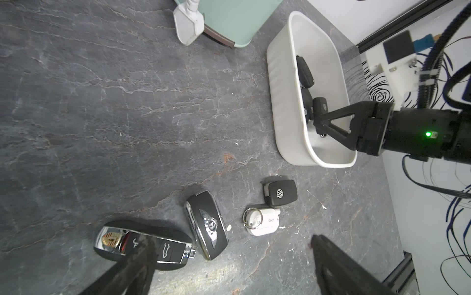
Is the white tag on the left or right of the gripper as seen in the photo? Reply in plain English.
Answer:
Should be right.
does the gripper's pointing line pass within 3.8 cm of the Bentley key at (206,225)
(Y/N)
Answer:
N
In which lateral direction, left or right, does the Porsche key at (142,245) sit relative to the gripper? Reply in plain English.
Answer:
Looks like left.
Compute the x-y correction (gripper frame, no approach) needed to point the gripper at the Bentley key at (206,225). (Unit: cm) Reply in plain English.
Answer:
It's 2.8 cm left and 5.5 cm down in the gripper's frame.
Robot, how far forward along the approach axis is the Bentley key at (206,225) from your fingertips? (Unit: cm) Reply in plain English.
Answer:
About 5.7 cm.
